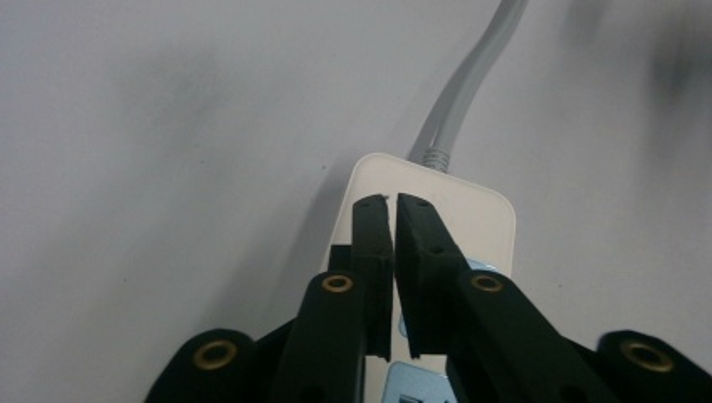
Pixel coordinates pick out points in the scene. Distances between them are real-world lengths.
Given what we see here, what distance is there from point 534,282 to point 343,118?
124 mm

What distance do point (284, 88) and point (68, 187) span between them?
107 millimetres

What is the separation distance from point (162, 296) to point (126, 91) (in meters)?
0.102

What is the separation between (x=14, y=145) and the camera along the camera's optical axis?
6.22 inches

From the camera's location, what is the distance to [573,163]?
20.1cm

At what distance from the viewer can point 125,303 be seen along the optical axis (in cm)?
14.3

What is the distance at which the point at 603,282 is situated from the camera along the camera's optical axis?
0.177 metres

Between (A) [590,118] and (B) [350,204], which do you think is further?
(A) [590,118]

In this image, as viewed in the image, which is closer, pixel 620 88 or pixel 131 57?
pixel 131 57

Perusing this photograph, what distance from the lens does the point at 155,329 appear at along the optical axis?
141mm

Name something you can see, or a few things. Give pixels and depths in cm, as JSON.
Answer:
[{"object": "strip", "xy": [474, 220], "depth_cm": 14.6}]

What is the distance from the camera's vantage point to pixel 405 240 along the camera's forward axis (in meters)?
0.089

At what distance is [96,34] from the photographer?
18.4 cm

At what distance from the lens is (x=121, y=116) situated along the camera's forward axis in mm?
171

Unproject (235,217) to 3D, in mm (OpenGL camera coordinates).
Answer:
(-53, -7, -162)

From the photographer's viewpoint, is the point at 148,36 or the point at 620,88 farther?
the point at 620,88

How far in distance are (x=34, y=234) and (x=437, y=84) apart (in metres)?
0.203

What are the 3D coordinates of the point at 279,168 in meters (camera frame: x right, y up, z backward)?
(-0.036, 0.016, -0.173)
